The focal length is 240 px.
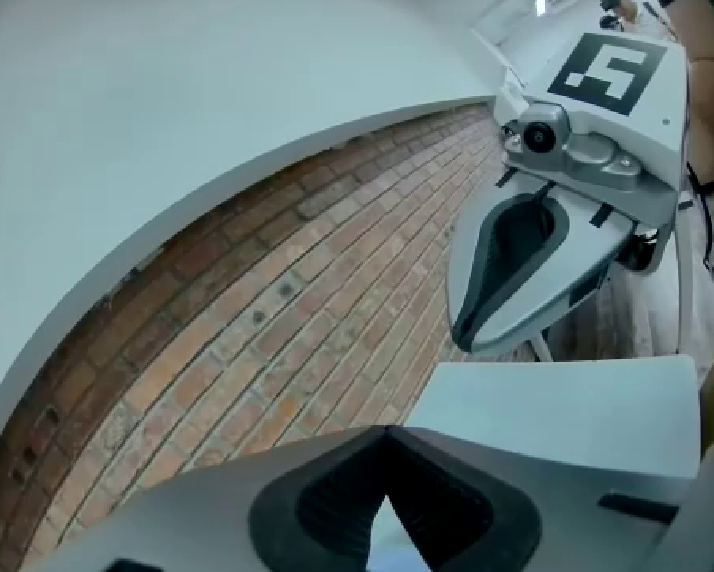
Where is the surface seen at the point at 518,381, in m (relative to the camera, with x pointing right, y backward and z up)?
(0.360, -0.436, -0.210)

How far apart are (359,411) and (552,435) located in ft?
1.449

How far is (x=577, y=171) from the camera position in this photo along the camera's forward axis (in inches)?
3.64

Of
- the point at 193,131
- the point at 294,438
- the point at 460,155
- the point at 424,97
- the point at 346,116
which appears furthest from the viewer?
the point at 460,155

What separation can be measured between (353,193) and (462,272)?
69.2 centimetres

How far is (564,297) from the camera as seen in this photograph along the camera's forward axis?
86mm

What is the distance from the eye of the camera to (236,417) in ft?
1.431

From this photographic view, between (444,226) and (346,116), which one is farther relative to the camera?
(444,226)

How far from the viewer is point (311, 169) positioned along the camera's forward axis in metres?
0.686

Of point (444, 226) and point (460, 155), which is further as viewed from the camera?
point (460, 155)

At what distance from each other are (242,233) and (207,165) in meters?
0.179

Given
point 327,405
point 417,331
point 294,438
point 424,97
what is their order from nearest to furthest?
point 294,438 → point 327,405 → point 417,331 → point 424,97

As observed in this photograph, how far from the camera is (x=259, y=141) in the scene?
0.460 metres

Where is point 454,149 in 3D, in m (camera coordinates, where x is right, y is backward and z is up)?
(0.529, -1.213, 0.789)

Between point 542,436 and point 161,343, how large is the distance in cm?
75.2

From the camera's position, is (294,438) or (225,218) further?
(225,218)

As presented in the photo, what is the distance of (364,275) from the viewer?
27.05 inches

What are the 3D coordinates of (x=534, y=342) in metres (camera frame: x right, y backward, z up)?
(0.975, -1.085, -0.294)

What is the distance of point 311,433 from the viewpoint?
0.495 m

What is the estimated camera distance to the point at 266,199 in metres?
0.594

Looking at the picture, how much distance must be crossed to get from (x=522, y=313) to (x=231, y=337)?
52.6cm

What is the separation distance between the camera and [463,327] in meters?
0.108

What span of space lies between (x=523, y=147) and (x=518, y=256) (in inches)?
2.61
